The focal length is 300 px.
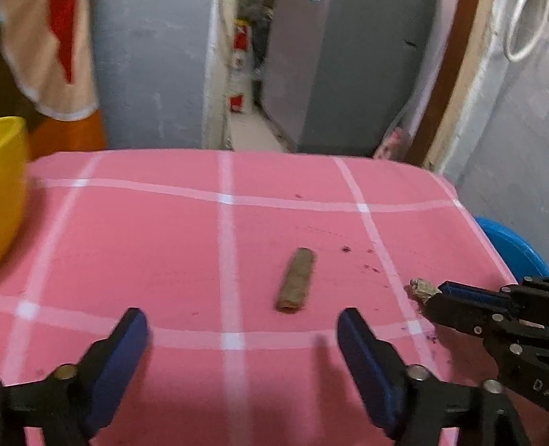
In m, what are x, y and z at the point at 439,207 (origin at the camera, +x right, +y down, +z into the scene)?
(0.147, -0.014, 0.231)

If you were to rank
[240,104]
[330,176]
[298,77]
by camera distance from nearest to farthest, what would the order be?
[330,176]
[298,77]
[240,104]

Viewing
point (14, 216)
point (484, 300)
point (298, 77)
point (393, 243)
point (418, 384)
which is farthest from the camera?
point (298, 77)

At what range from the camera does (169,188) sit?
0.192 metres

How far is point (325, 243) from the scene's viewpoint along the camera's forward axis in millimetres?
189

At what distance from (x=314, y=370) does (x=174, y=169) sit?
0.168 metres

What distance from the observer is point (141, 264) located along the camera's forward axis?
14.4 centimetres

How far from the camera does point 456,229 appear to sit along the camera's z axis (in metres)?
0.213

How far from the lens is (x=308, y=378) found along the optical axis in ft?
0.396

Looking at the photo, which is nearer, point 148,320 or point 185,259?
point 148,320

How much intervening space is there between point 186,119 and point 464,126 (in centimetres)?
81.0

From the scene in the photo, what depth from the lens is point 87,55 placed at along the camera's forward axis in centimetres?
29.7

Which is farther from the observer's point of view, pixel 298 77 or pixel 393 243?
pixel 298 77

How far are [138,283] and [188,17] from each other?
50.8cm

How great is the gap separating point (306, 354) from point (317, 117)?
3.414ft

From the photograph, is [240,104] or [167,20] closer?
[167,20]

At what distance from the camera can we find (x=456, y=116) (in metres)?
0.733

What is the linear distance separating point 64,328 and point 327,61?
1037 millimetres

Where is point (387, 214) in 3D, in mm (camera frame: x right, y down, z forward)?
(91, -7, 222)

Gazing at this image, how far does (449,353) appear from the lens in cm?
13.8

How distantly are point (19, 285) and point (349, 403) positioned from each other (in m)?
0.175

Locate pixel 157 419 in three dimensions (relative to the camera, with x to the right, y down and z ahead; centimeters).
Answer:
(-4.5, 8.0, 9.2)

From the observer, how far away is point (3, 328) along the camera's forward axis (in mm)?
88
